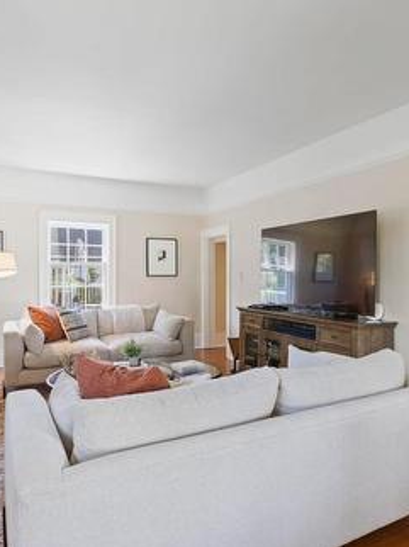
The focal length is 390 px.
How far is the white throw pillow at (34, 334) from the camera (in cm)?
396.9
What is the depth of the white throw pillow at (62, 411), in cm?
160.2
